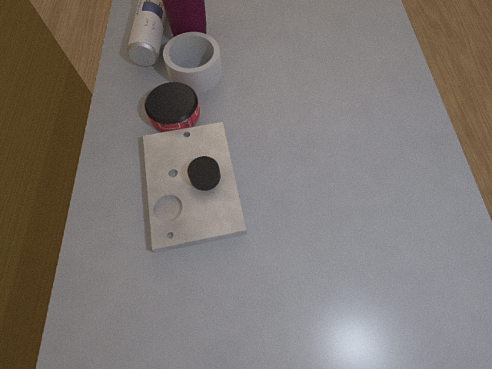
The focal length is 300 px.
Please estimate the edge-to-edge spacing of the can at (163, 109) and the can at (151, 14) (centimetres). Roughly 7.1 cm
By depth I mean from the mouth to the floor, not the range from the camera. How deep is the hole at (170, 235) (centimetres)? Roughly 0.7 cm
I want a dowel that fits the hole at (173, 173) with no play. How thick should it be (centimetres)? Roughly 1.3 cm
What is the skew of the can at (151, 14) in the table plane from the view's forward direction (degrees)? Roughly 1 deg
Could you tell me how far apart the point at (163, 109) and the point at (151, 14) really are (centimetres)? Roughly 20.7 cm
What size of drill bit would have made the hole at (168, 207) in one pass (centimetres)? Roughly 4.0 cm
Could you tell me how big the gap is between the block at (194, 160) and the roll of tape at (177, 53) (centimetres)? Roughly 8.5 cm
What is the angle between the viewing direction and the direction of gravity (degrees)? Roughly 25 deg
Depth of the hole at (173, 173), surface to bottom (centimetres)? Roughly 0.8 cm
